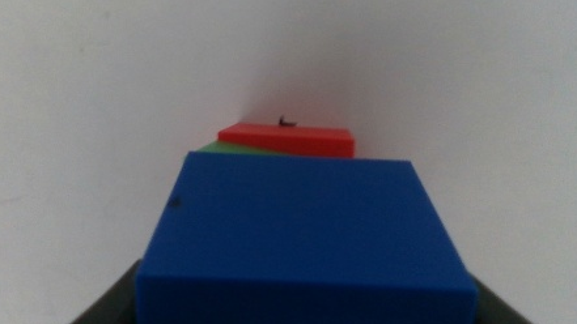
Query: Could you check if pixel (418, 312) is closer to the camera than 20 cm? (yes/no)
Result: yes
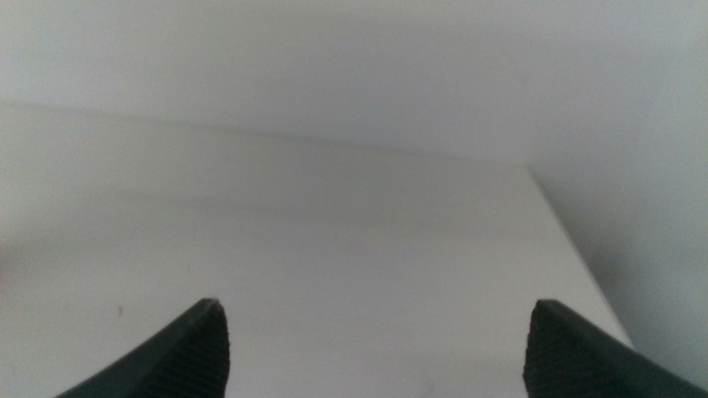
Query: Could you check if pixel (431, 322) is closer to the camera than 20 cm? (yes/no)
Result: no
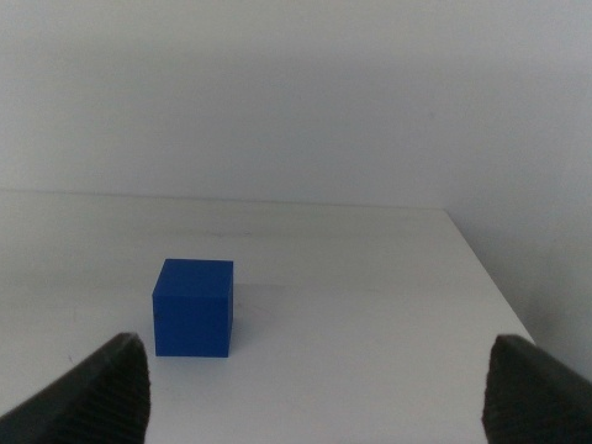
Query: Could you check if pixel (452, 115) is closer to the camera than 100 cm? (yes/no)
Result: yes
